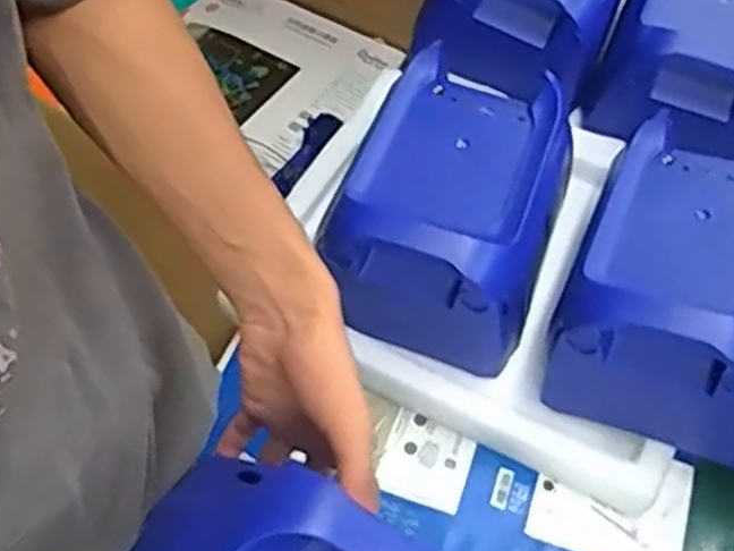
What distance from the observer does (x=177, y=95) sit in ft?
1.40

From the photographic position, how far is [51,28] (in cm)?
40.7

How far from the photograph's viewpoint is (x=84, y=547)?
0.51 meters

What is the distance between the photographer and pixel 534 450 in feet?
2.02

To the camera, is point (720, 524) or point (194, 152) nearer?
point (194, 152)

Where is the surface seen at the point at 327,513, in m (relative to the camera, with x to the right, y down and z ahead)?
(-0.016, 0.103, 0.387)

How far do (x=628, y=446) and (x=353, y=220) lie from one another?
0.825 ft

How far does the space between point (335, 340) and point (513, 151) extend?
10.52 inches

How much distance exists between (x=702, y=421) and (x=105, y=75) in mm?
423

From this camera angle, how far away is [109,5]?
41.0 cm

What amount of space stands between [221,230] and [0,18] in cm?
14.8

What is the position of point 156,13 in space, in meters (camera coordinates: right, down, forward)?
(-0.104, -0.132, 0.425)

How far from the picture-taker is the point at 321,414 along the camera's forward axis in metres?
0.45

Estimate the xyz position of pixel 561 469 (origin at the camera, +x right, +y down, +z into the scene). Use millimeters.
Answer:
(140, 137, 612)

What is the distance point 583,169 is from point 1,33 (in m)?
0.52

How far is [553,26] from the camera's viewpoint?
0.72 meters

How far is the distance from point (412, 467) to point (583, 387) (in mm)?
139

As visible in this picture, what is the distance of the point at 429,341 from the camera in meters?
0.65

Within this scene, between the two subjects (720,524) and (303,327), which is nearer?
(303,327)

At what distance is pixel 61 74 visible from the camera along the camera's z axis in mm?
424
